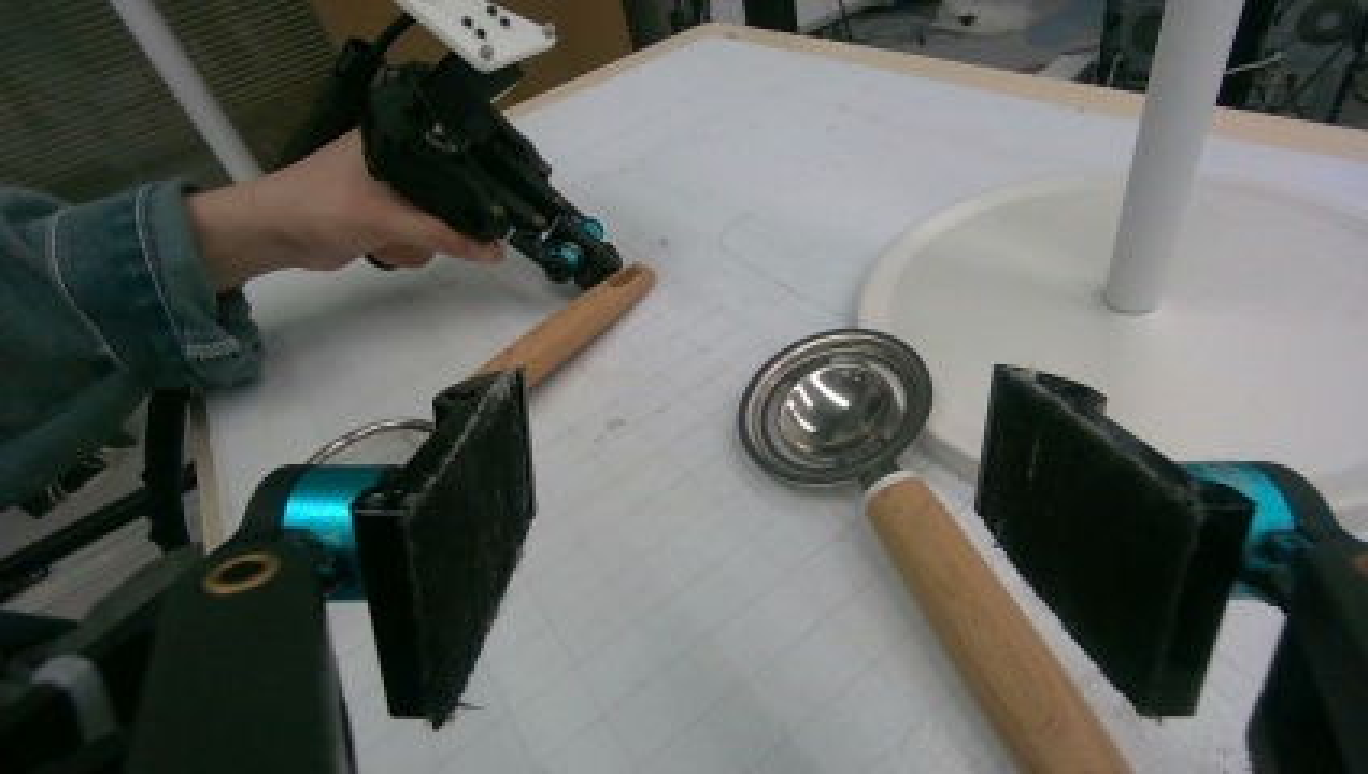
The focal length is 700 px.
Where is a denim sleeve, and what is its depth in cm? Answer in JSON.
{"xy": [120, 330], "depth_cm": 34.5}
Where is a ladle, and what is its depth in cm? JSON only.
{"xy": [837, 395], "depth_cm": 26.8}
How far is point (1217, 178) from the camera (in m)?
0.313
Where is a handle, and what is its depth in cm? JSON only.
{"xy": [1053, 733], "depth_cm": 16.4}
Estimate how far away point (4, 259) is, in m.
0.316
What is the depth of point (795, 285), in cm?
34.6
